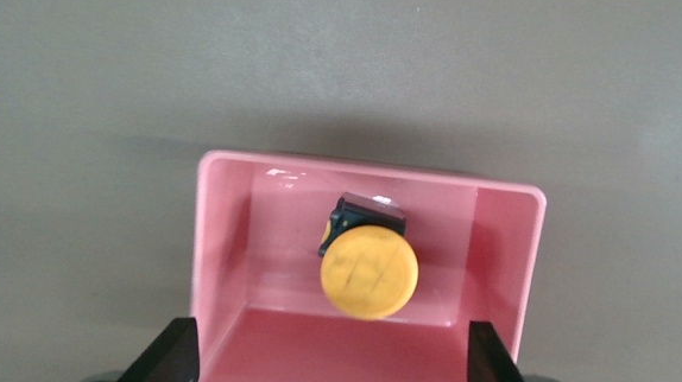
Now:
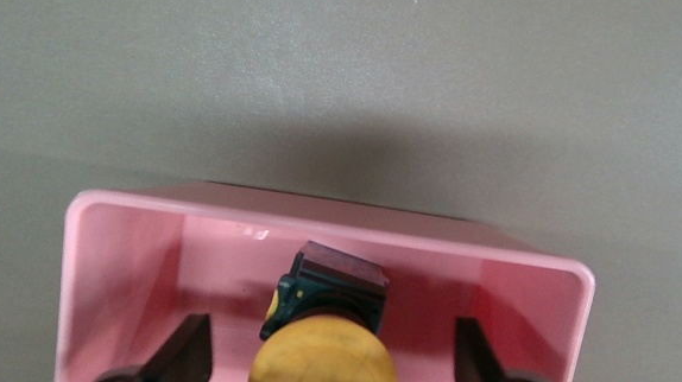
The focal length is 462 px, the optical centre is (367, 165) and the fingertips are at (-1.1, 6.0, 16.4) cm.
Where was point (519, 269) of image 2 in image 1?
[495, 196]
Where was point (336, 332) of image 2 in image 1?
[377, 234]
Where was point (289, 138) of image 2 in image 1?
[327, 116]
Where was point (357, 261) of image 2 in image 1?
[382, 205]
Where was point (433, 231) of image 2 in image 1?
[435, 173]
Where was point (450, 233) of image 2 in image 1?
[447, 174]
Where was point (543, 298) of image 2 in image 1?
[512, 216]
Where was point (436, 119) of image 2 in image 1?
[437, 97]
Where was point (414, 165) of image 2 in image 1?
[422, 132]
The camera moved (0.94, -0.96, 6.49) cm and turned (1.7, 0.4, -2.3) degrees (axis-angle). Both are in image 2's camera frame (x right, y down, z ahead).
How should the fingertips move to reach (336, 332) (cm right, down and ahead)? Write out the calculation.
In image 1: (377, 234)
Lens distortion: small
With the camera's turn undone = (377, 234) rotated by (-1.7, -0.4, 2.3) degrees = (371, 248)
Parallax in y = 248 − 332 = -84 px
Pixels from centre = 248 − 165 = 83 px
Depth = (focal length × move down − pixels from centre × move ahead) / parallax = (462 × (-0.96) − 83 × 6.49) / (-84) = (-443.52 − 538.67) / (-84) = -982.19 / (-84) = 11.7 cm
Right of the camera = (x − centre x) × depth / focal length = (336 − 367) × 11.7 / 462 = -0.8 cm
Down from the camera = (y − centre y) × depth / focal length = (332 − 165) × 11.7 / 462 = 4.2 cm
Offset = (right, down, depth) − fingertips = (-0.8, 4.2, 11.7) − (-1.1, 6.0, 16.4) = (0.3, -1.8, -4.7) cm
Between the fingers? no
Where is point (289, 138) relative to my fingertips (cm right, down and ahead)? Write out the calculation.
In image 1: (327, 116)
Lens distortion: small
With the camera's turn undone = (327, 116) rotated by (-1.7, -0.4, 2.3) degrees = (326, 128)
Parallax in x = 326 − 289 = 37 px
Pixels from centre = 326 − 367 = -41 px
Depth = (focal length × move right − pixels from centre × move ahead) / parallax = (462 × 0.94 − (-41) × 6.49) / 37 = (434.28 − (-266.09)) / 37 = 700.37 / 37 = 18.9 cm
Right of the camera = (x − centre x) × depth / focal length = (289 − 367) × 18.9 / 462 = -3.2 cm
Down from the camera = (y − centre y) × depth / focal length = (138 − 165) × 18.9 / 462 = -1.1 cm
Offset = (right, down, depth) − fingertips = (-3.2, -1.1, 18.9) − (-1.1, 6.0, 16.4) = (-2.1, -7.1, 2.5) cm
Between the fingers? no
